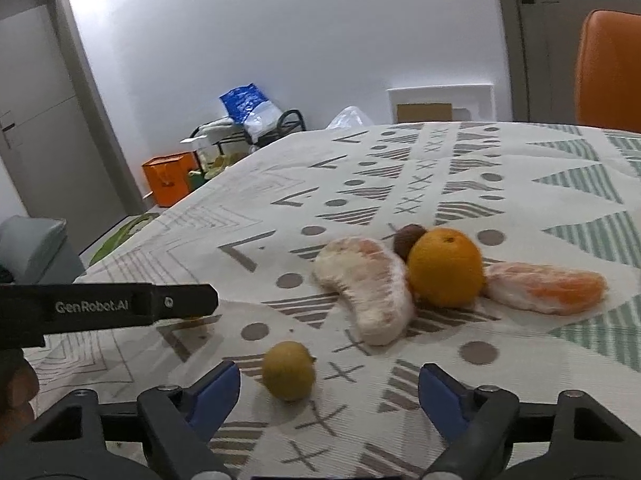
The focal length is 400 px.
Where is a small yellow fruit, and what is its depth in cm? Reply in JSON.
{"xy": [288, 372], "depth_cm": 17.2}
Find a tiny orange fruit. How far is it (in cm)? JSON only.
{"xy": [443, 262], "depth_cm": 19.2}
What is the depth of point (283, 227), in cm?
30.5
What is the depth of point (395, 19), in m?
1.380
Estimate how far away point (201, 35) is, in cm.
176.9
